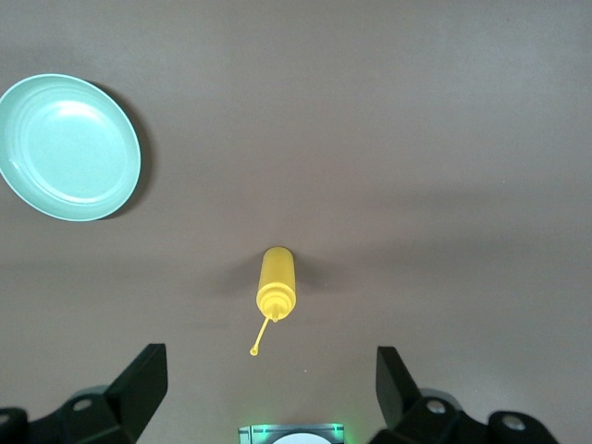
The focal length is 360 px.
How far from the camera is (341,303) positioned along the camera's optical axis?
59.1cm

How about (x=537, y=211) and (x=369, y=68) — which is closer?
(x=369, y=68)

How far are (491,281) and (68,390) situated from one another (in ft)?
2.48

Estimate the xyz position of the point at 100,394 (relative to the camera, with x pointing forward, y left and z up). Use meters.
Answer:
(0.112, 0.063, -0.054)

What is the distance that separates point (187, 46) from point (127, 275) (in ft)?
1.17

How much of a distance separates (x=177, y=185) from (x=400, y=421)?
48.9cm

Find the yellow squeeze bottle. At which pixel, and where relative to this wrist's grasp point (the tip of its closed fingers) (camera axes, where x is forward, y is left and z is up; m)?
(275, 282), offset (0.267, 0.017, -0.011)

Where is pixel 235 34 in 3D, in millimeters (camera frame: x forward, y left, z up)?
(471, 83, 250)

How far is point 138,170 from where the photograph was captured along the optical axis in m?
0.49

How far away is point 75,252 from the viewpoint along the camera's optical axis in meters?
0.56

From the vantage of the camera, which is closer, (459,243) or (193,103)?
(193,103)

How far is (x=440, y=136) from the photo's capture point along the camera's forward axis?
515mm

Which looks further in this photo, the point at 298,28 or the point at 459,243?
the point at 459,243

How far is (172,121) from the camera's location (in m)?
0.50

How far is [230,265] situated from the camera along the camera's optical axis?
22.33 inches

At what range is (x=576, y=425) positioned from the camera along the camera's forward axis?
0.68 m

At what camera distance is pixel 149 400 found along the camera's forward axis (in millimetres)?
133

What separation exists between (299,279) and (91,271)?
33.2 centimetres
